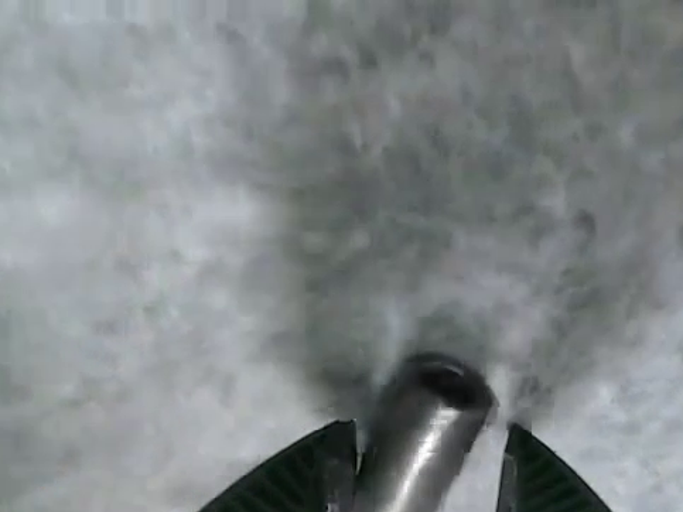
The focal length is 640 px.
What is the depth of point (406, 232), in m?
0.109
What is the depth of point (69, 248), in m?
0.107
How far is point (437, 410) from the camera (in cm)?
11.0
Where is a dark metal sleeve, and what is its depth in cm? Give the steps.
Pixel: (416, 440)
Edges: (370, 425), (458, 475)
Size in pixels = sqrt((458 - 370)^2 + (475 - 425)^2) = 101 px
True size ≈ 1.9 cm
Distance from the camera = focal length * true size / size in pixels = 640 * 1.9 / 101 = 12.0 cm
